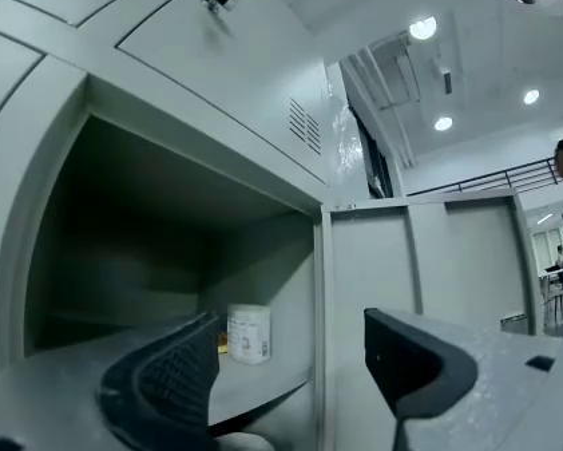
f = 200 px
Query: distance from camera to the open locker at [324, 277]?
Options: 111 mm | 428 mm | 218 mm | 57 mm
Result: 218 mm
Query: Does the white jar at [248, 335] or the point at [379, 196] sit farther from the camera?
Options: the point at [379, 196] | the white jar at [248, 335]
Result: the point at [379, 196]
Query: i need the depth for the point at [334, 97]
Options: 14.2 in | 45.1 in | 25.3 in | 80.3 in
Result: 25.3 in
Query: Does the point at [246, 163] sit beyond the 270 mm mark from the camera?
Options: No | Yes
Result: No
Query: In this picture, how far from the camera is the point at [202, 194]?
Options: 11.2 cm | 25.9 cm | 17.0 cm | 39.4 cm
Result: 25.9 cm
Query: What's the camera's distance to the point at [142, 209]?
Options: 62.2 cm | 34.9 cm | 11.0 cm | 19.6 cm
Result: 34.9 cm
